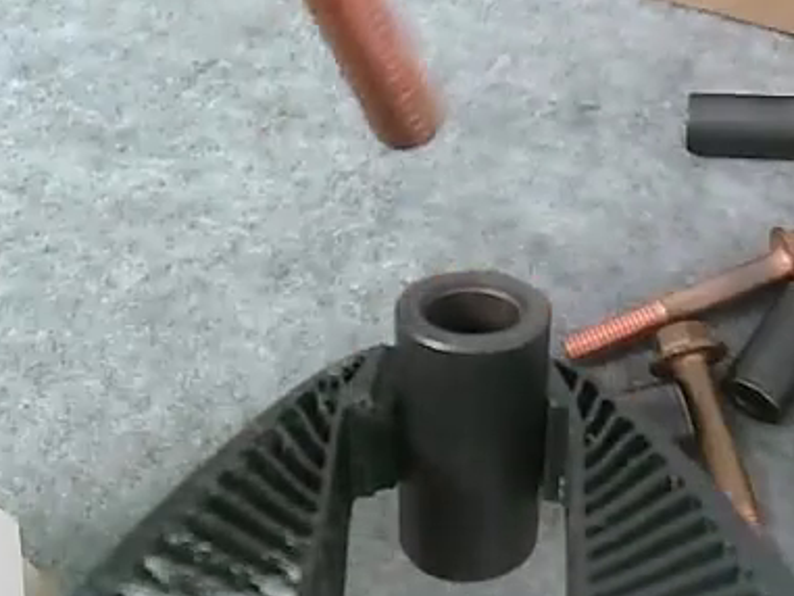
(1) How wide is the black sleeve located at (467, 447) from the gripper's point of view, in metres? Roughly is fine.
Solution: 0.02 metres
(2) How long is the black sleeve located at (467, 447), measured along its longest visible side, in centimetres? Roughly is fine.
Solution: 4 centimetres
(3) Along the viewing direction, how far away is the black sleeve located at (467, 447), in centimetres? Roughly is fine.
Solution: 12 centimetres
